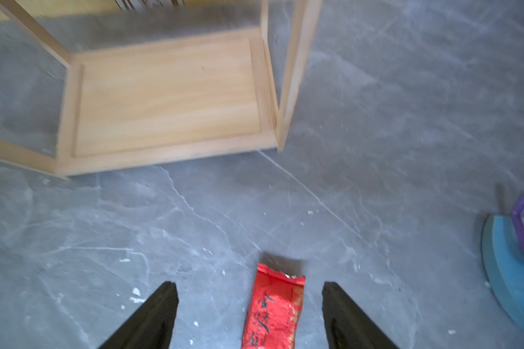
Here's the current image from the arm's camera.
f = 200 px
1. How far must I translate sideways so my jaws align with the red tea bag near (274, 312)?
That's 2.9 cm right.
2. Please tell me the depth of the red tea bag as seen from the camera.
Its depth is about 21.2 cm.
3. From the end effector's own viewpoint, up or down to point at the red tea bag?
Needs to go down.
